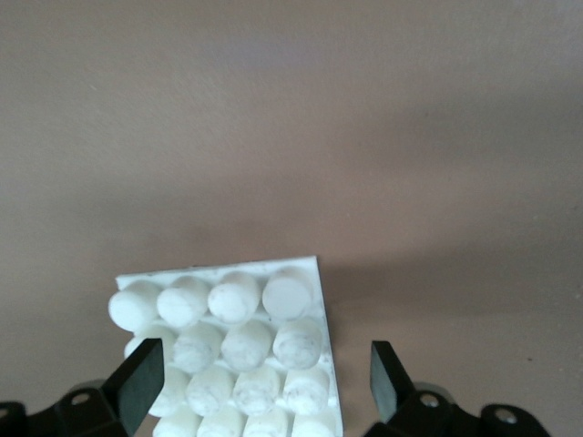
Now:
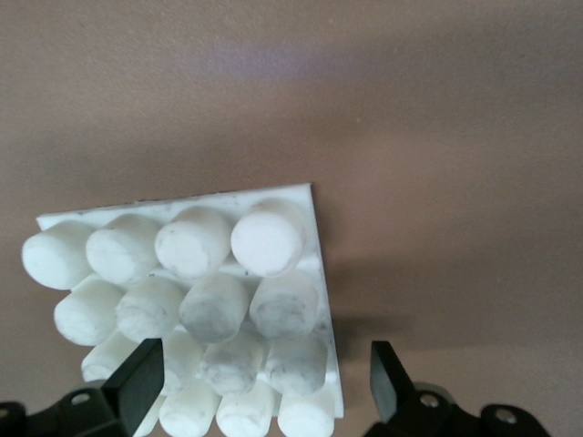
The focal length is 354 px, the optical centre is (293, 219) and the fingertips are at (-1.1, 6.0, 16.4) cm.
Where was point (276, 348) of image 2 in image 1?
[292, 375]
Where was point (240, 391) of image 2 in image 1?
[263, 410]
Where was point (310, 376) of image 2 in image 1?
[317, 397]
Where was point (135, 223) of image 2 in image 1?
[192, 283]
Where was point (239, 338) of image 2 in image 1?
[263, 369]
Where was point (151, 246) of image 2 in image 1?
[205, 300]
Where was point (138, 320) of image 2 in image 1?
[191, 355]
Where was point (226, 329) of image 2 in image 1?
[255, 361]
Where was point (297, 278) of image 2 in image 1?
[307, 323]
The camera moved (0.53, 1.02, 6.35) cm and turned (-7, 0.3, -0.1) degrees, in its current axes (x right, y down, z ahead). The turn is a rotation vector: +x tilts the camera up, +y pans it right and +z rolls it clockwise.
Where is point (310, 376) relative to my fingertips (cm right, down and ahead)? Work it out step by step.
Same point in image 1: (317, 397)
Lens distortion: small
With the camera's turn undone = (317, 397) rotated by (7, -0.3, 0.1) degrees = (314, 346)
Parallax in y = 346 − 376 = -30 px
Pixels from centre = 346 − 219 = 127 px
Depth = (focal length × move down − pixels from centre × move ahead) / parallax = (354 × 1.02 − 127 × 6.35) / (-30) = (361.08 − 806.45) / (-30) = -445.37 / (-30) = 14.8 cm
Right of the camera = (x − centre x) × depth / focal length = (310 − 293) × 14.8 / 354 = 0.7 cm
Down from the camera = (y − centre y) × depth / focal length = (376 − 219) × 14.8 / 354 = 6.6 cm
From the fingertips = (right, down, depth) − fingertips = (0.7, 6.6, 14.8) − (-1.1, 6.0, 16.4) = (1.8, 0.6, -1.6) cm
Would closing now pinch that exact spot? yes
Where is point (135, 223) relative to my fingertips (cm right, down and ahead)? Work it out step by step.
Same point in image 1: (192, 283)
Lens distortion: small
With the camera's turn undone = (192, 283) rotated by (7, -0.3, 0.1) degrees = (191, 239)
Parallax in x = 191 − 135 = 56 px
Pixels from centre = 191 − 293 = -102 px
Depth = (focal length × move right − pixels from centre × move ahead) / parallax = (354 × 0.53 − (-102) × 6.35) / 56 = (187.62 − (-647.7)) / 56 = 835.32 / 56 = 14.9 cm
Right of the camera = (x − centre x) × depth / focal length = (135 − 293) × 14.9 / 354 = -6.7 cm
Down from the camera = (y − centre y) × depth / focal length = (223 − 219) × 14.9 / 354 = 0.2 cm
From the fingertips = (right, down, depth) − fingertips = (-6.7, 0.2, 14.9) − (-1.1, 6.0, 16.4) = (-5.6, -5.8, -1.5) cm
Would closing now pinch that exact spot? no
